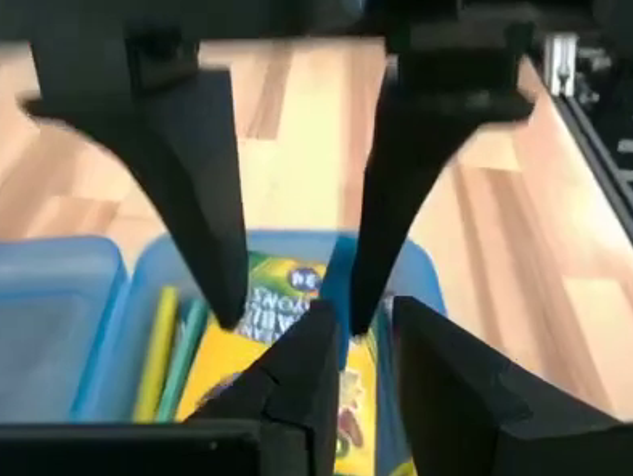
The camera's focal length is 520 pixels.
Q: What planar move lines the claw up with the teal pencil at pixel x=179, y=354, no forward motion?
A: Move 7.2 cm to the left and 7.7 cm down to align with the teal pencil at pixel x=179, y=354.
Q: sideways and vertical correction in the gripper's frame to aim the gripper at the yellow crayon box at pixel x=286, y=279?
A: The in-plane displacement from the gripper axis to the yellow crayon box at pixel x=286, y=279 amounts to 2.4 cm to the left and 4.7 cm down.
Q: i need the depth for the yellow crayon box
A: Somewhere near 23.8 cm.
